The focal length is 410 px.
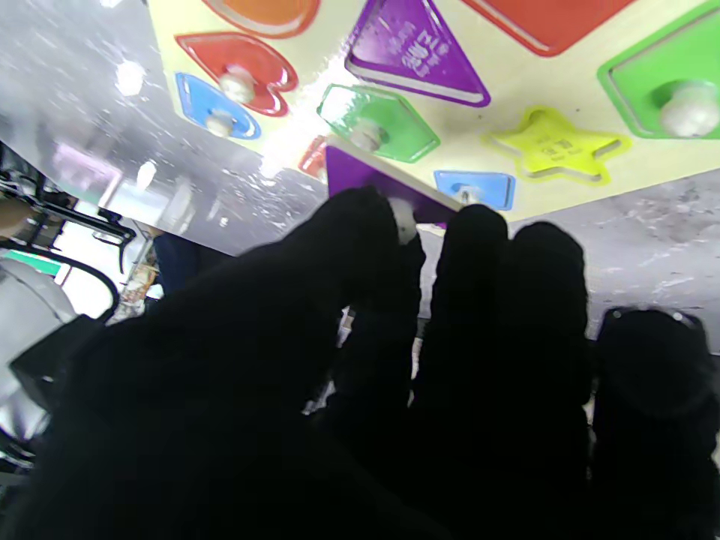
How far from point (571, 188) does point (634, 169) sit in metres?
0.029

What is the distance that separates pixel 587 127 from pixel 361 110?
0.277ft

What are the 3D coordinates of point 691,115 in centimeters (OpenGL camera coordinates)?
(8.4, 3.9, -9.5)

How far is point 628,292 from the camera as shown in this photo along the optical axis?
0.902ft

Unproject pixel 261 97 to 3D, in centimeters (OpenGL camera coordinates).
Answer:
(-4.2, 7.4, -18.0)

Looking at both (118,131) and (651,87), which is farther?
(118,131)

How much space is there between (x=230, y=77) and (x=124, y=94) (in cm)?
11.9

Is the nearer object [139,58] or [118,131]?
[139,58]

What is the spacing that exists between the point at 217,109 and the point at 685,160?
199 mm

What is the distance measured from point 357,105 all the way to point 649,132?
10.3 cm

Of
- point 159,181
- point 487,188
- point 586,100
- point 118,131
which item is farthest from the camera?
point 159,181

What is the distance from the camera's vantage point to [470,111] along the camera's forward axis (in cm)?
14.0

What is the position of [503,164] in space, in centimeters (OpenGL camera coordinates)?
(6.0, 4.4, -16.4)

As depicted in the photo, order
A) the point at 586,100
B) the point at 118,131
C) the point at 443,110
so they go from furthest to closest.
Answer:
the point at 118,131 > the point at 443,110 > the point at 586,100

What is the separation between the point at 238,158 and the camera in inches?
11.04

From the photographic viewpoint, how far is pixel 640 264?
8.86 inches

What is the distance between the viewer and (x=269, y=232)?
1.547ft

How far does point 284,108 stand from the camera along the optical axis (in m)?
0.183

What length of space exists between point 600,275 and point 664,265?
0.170 feet

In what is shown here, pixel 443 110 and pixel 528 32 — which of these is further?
pixel 443 110

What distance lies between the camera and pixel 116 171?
1.422 ft

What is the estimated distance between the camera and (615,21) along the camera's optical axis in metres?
0.089

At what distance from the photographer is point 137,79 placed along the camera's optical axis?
21.9 centimetres
